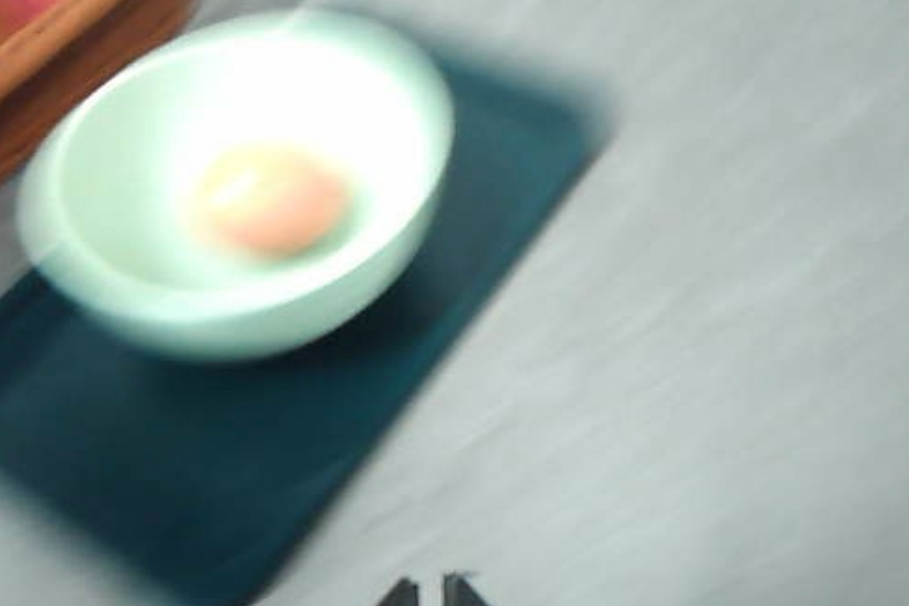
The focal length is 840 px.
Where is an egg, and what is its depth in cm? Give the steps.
Pixel: (270, 199)
Opposite edges: (200, 183), (343, 215)
Apparent size = √((343 - 200)² + (215 - 183)²) = 147 px
Actual size ≈ 5.3 cm
Depth = focal length × actual size / apparent size = 840 × 5.3 / 147 = 30.3 cm
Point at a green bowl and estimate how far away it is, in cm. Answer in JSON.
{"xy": [331, 84], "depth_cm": 31.9}
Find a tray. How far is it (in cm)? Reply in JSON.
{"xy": [196, 469], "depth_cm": 28.8}
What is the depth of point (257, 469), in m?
0.287
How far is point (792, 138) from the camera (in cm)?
37.1
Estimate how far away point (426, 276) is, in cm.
33.2
